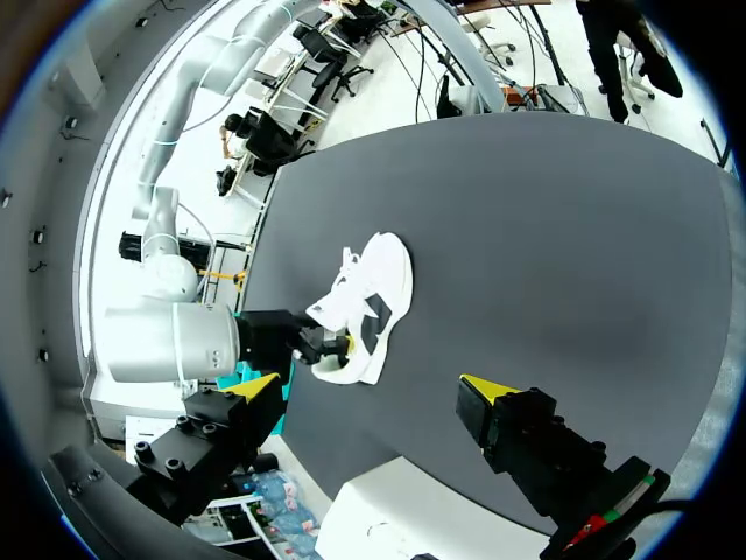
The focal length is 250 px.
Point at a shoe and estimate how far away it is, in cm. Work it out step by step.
Location: (379, 302)
Edges: (334, 382), (398, 238)
Size in pixels = √((398 − 334)² + (382 − 238)²) = 158 px
Physical size ≈ 28.8 cm
Distance = focal length × physical size / size in pixels = 250 × 28.8 / 158 = 45.6 cm
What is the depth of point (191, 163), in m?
2.165
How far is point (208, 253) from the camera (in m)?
2.336
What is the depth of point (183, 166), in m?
2.100
